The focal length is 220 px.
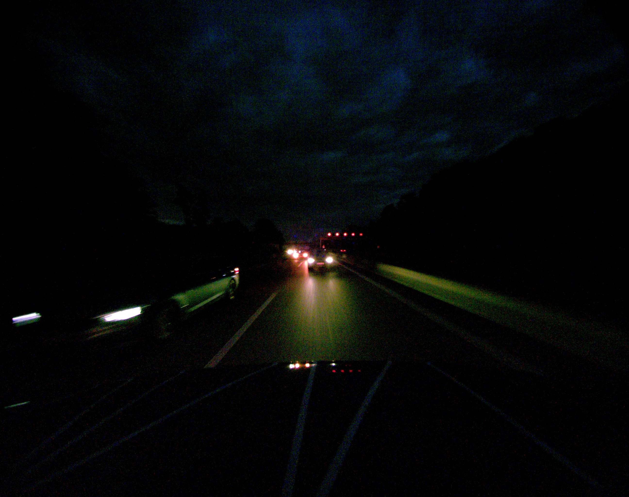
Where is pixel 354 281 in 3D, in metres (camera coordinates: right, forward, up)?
(1.88, 10.74, -1.48)

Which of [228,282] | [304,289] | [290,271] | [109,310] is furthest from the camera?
[290,271]

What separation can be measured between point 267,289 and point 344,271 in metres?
7.08

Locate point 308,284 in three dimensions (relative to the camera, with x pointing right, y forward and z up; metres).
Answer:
(-0.34, 10.20, -1.56)

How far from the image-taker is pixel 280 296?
25.7 feet

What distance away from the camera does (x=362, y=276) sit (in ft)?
40.7

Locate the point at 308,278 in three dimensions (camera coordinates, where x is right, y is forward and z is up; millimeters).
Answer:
(-391, 12226, -1527)

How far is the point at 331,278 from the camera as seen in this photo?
39.4 feet

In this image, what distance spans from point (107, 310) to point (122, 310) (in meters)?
0.21

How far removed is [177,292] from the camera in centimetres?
427

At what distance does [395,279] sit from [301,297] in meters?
4.51

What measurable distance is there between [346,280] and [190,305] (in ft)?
26.2

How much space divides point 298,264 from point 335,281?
1196cm

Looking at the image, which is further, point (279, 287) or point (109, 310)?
point (279, 287)

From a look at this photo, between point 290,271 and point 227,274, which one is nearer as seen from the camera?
point 227,274

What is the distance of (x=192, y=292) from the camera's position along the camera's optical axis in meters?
4.70

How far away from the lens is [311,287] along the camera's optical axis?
30.7 feet

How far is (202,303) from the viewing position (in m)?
5.02

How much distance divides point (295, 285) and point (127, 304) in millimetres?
6634

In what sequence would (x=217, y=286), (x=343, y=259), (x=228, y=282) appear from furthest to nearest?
(x=343, y=259)
(x=228, y=282)
(x=217, y=286)

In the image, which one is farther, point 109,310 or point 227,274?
point 227,274

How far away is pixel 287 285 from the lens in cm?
1021

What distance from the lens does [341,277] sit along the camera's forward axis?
12533 millimetres
